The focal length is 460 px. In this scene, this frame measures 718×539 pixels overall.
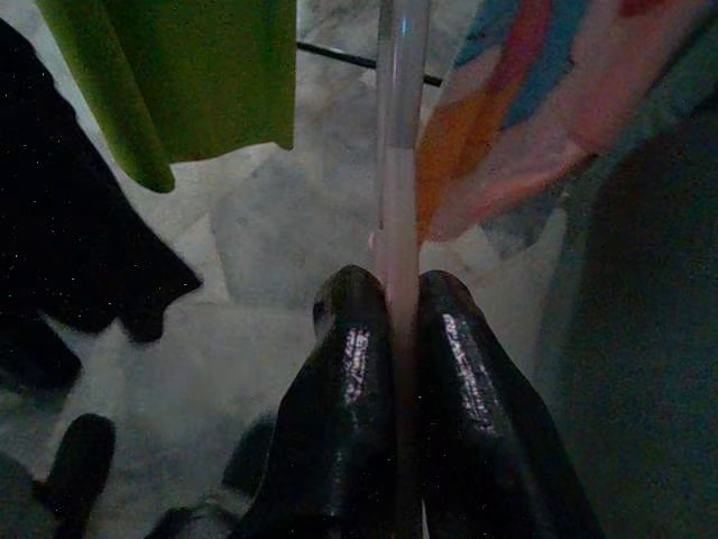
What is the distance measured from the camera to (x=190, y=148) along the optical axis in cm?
50.8

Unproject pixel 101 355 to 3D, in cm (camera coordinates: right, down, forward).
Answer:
(-38.1, 13.2, 66.8)

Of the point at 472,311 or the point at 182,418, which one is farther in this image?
the point at 182,418

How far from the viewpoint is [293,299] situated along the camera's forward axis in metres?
0.724

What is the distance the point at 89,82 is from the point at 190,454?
0.490 metres

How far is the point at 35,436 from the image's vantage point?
0.621 metres

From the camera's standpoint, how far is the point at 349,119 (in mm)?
858

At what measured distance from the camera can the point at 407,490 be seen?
0.071m

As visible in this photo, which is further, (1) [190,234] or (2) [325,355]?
(1) [190,234]

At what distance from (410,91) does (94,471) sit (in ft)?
2.223

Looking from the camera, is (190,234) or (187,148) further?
(190,234)

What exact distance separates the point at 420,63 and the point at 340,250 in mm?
676

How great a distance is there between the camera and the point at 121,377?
2.167 feet

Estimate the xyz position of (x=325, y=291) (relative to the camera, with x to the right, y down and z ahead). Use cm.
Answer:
(-0.6, 0.5, 8.6)

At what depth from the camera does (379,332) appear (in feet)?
0.233

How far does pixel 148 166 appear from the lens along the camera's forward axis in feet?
1.509

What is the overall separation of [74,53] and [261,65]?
0.179 meters
